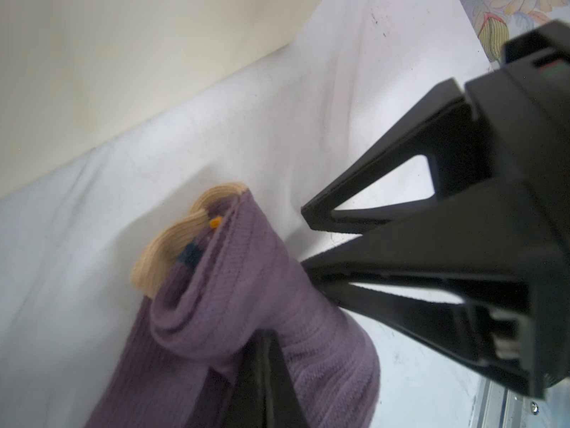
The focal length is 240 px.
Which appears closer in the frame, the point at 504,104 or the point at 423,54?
the point at 504,104

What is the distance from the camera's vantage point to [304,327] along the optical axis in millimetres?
86

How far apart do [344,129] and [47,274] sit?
173 mm

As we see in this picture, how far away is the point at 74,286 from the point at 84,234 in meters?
0.017

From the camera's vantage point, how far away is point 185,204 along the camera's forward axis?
10.1 centimetres

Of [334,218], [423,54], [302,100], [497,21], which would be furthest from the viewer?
[497,21]

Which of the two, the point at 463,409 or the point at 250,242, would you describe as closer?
the point at 250,242

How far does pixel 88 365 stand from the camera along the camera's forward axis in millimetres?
76

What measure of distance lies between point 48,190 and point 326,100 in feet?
0.517

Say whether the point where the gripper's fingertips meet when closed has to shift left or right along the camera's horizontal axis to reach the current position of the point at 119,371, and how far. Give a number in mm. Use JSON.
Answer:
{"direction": "left", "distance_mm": 44}

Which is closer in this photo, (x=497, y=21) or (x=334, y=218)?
(x=334, y=218)

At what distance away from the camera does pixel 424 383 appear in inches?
6.93

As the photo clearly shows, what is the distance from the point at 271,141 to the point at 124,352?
0.360 feet

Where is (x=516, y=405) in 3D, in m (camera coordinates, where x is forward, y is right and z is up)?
(0.240, 0.208, -0.162)

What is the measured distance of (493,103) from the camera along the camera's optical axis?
0.074 metres

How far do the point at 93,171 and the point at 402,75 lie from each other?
0.262 meters

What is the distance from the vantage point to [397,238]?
0.069m

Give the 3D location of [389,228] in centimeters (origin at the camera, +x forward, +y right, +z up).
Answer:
(7.3, 3.0, -0.4)

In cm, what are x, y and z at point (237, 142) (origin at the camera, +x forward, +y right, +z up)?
(12.1, -2.5, 3.5)

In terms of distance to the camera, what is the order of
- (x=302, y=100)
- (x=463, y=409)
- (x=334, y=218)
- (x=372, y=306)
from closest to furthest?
(x=372, y=306), (x=334, y=218), (x=302, y=100), (x=463, y=409)

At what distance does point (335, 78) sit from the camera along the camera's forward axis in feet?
0.581

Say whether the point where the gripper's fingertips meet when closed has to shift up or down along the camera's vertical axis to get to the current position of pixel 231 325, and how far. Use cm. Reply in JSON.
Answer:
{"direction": "up", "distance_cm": 1.9}

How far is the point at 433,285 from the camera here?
6.5cm

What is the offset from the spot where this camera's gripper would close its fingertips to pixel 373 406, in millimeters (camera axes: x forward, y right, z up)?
(1, 43, -19)

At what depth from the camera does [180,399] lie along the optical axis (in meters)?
0.074

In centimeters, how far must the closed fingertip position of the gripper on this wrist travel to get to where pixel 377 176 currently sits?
7.9

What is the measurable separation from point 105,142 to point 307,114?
0.112 metres
